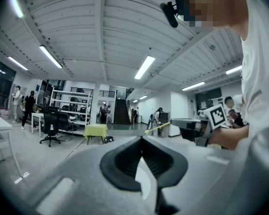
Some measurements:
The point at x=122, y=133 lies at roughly 11.8 ft from the camera.
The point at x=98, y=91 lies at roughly 11.3 ft from the camera.
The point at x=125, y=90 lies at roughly 20.9 ft from the camera.
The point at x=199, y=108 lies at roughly 13.3 ft from the camera.
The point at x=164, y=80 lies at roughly 11.2 ft from the camera.
